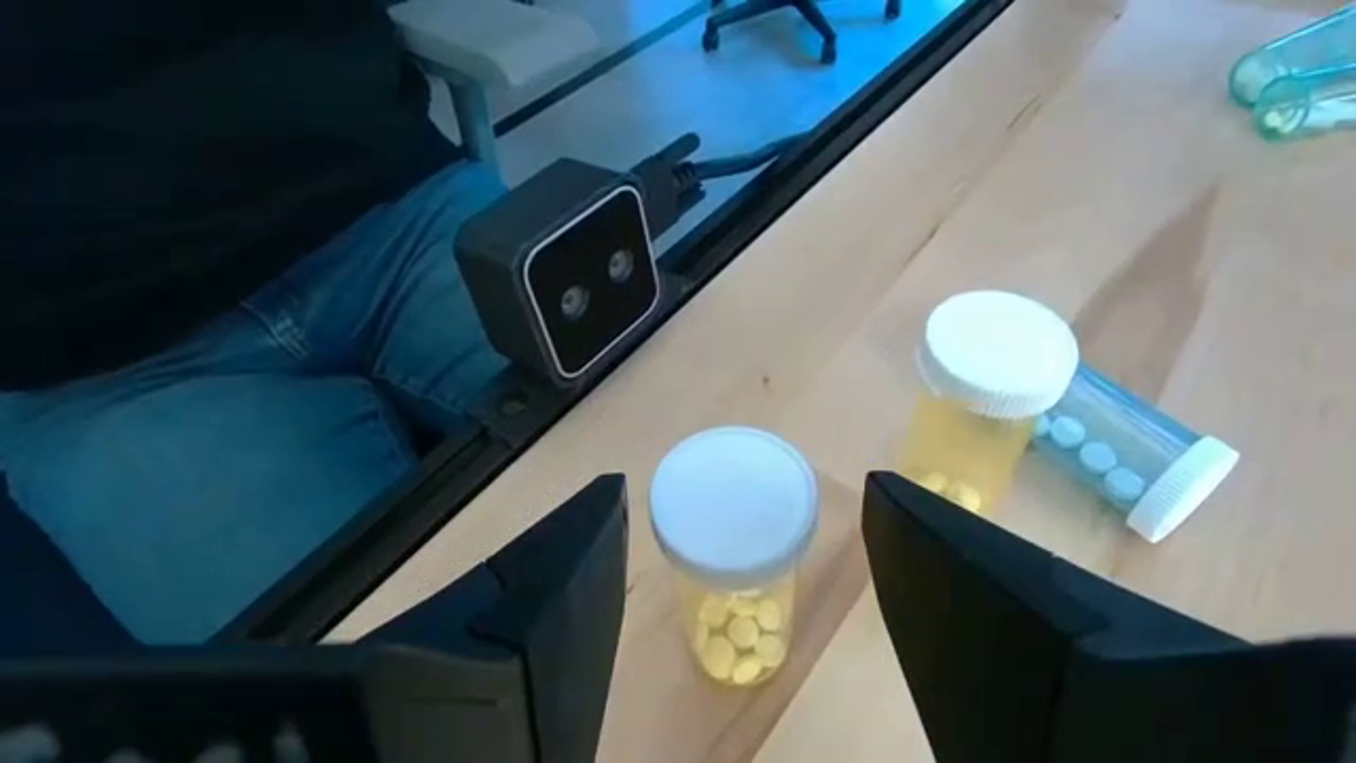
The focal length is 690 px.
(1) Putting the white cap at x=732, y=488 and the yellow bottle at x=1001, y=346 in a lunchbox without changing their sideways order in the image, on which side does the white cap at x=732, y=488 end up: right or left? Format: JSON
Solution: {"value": "left"}
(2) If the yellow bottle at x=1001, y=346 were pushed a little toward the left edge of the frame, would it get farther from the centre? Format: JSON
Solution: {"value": "no"}
